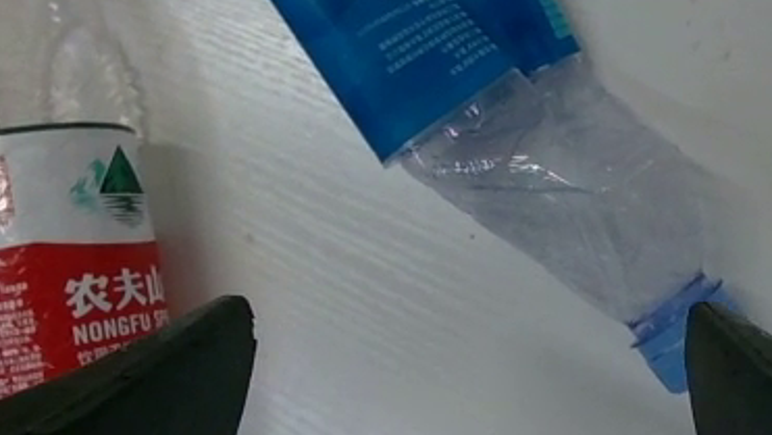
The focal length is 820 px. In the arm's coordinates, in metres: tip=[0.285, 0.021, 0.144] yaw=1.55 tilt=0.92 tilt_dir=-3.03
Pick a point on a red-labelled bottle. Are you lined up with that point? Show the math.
Red-labelled bottle: at (32, 103)
Where the gripper would land if lowered straight down: (549, 285)
Error right in the picture ≈ -0.157 m
Error up in the picture ≈ 0.058 m
Picture right, in the arm's axes = (cos(yaw), sin(yaw)) = (cos(1.55), sin(1.55)) = (0.021, 1.000)
Picture up, in the arm's axes = (-sin(yaw), cos(yaw)) = (-1.000, 0.021)
Move = error right × picture right + error up × picture up = -0.157 × (0.021, 1.000) + 0.058 × (-1.000, 0.021) = (-0.061, -0.156) m
Goal = tip + move = (0.285, 0.021) + (-0.061, -0.156) = (0.224, -0.135) m
Length of the move = √((-0.061)² + (-0.156)²) = 0.168 m
Lined up (within 0.02 m)? 0.168 ≥ 0.02, so no
